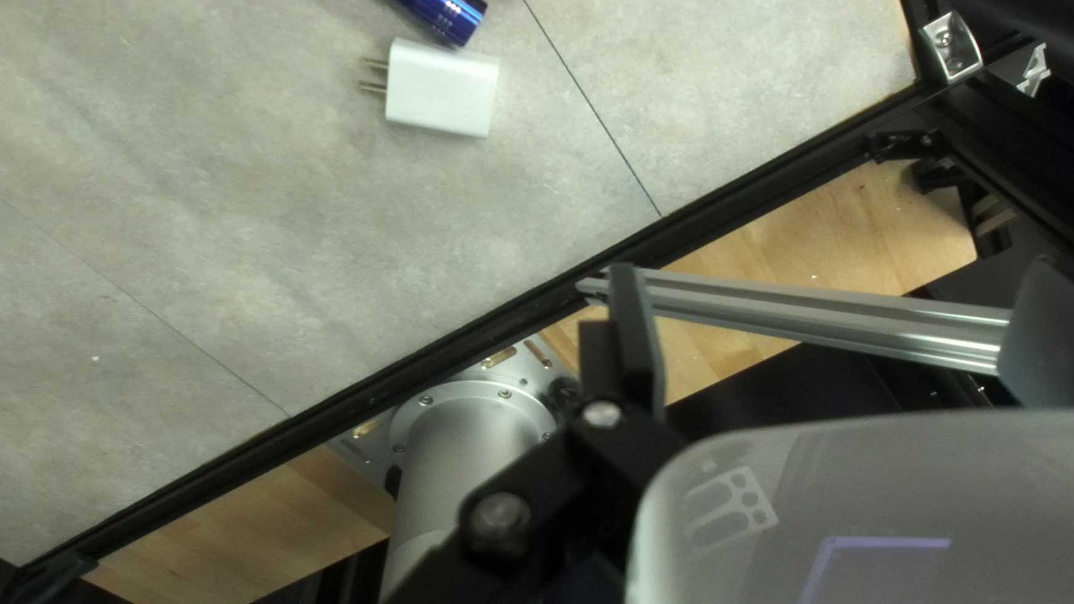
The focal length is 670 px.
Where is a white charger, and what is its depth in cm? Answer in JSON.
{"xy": [438, 89], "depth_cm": 32.5}
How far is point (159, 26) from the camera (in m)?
0.32
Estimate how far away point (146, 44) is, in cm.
32.7
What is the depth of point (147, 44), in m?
0.33
